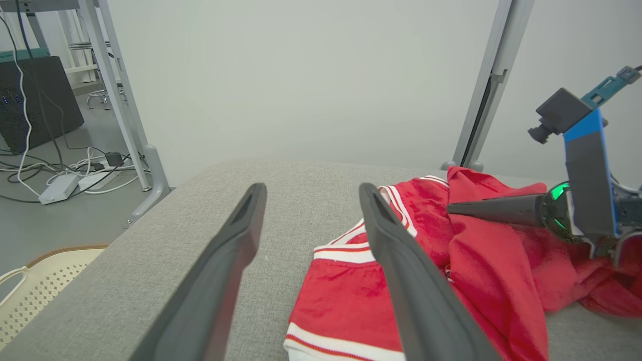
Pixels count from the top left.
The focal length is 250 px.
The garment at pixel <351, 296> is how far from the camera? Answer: Its depth is about 8.0 inches.
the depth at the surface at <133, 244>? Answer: That's 11.0 inches.
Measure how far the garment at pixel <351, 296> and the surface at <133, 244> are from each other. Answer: Around 10.1 inches, point to point.
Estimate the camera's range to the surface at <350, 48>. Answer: It's about 24.6 inches away.
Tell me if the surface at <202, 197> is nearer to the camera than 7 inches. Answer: No
